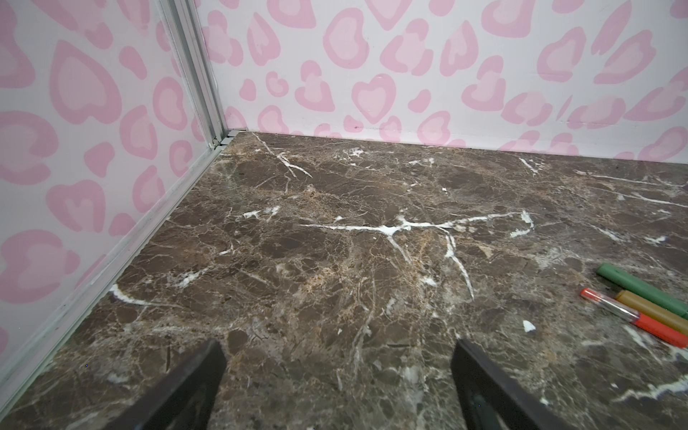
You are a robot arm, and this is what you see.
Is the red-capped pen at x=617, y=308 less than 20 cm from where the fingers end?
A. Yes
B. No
B.

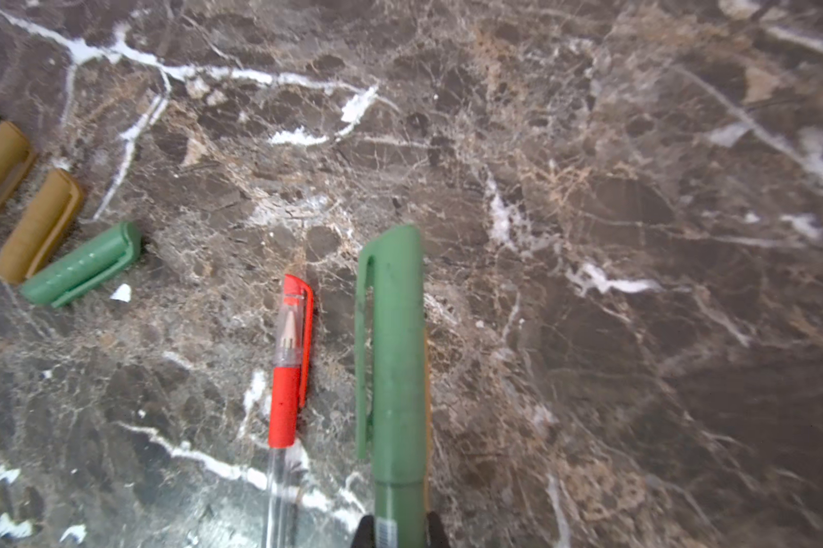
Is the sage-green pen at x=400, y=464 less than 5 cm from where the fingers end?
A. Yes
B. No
A.

